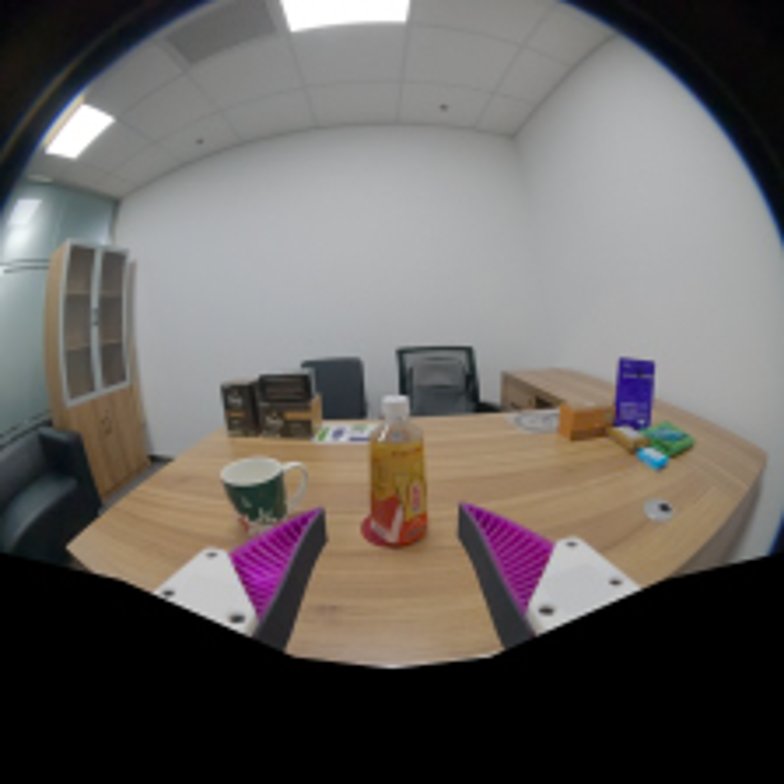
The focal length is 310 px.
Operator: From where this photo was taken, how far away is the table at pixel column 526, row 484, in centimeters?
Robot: 47.9
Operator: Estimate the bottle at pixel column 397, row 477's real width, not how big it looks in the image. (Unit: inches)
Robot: 2.2
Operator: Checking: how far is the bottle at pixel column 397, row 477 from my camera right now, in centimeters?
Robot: 33.0
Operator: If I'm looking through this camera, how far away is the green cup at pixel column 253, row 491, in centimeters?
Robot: 33.1
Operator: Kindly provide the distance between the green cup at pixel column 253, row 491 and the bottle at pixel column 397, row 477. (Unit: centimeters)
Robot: 17.7
